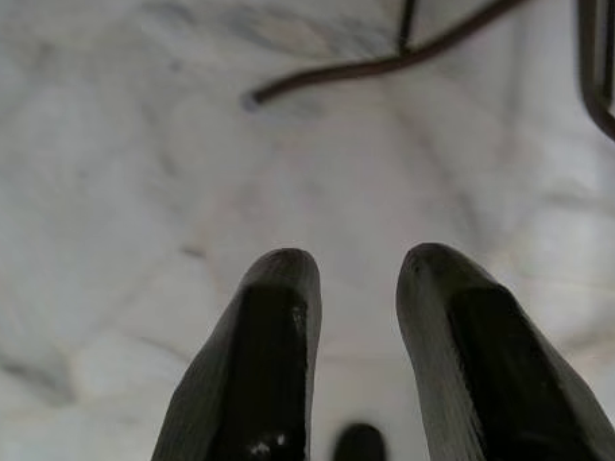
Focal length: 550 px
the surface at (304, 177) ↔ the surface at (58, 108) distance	385mm
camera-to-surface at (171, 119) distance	816mm
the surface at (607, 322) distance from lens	719mm
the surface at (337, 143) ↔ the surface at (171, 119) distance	250mm
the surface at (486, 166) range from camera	794mm
